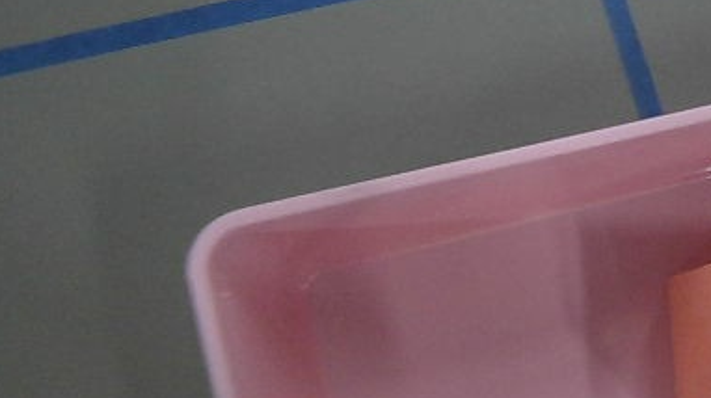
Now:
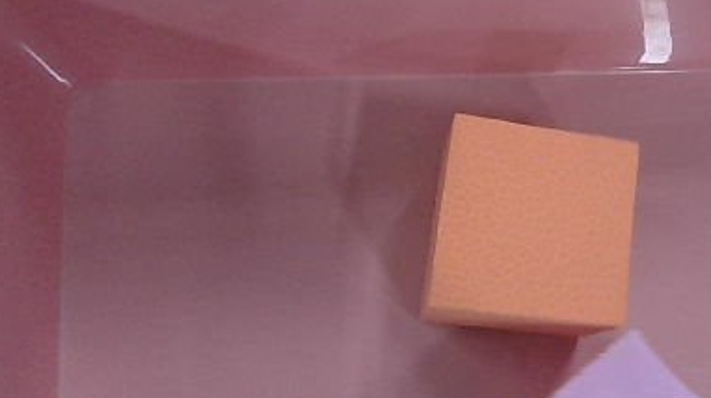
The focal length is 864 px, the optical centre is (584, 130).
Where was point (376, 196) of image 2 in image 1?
[613, 329]
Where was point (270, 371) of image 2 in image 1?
out of view
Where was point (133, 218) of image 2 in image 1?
out of view
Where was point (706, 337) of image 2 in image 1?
out of view
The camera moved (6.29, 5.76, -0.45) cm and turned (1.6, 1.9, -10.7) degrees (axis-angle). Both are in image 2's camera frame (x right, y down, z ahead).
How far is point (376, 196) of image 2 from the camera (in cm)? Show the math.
Match in image 1: (613, 329)
Lens distortion: small
With the camera's turn undone = (613, 329) rotated by (-1.6, -1.9, 10.7) degrees = (545, 354)
Parallax in x = 545 - 376 = 169 px
Pixels from centre = 545 - 584 = -39 px
Depth = (focal length * move right - pixels from centre * move ahead) / parallax = (864 * 6.29 - (-39) * (-0.45)) / 169 = (5434.56 - 17.55) / 169 = 5417.01 / 169 = 32.1 cm
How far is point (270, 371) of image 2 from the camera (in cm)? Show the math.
Match in image 1: out of view, so can't triangulate
Depth ≈ 30.0 cm
